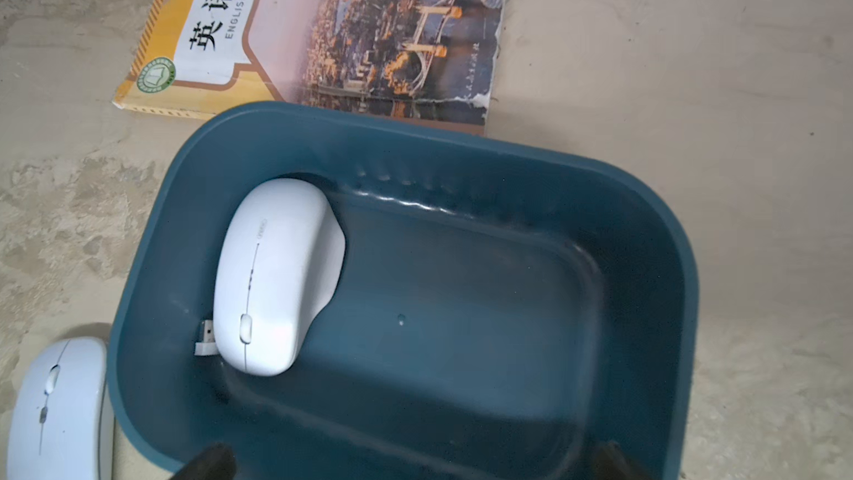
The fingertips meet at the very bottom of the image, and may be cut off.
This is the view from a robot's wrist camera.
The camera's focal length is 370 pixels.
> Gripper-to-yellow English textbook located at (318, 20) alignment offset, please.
0.068 meters left and 0.109 meters up, roughly.
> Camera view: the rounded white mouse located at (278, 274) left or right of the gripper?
It's left for the rounded white mouse located at (278, 274).
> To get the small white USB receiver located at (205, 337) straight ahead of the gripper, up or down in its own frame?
For pointing at the small white USB receiver located at (205, 337), the required vertical shift in the gripper frame is down.
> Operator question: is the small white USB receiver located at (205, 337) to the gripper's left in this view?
Yes
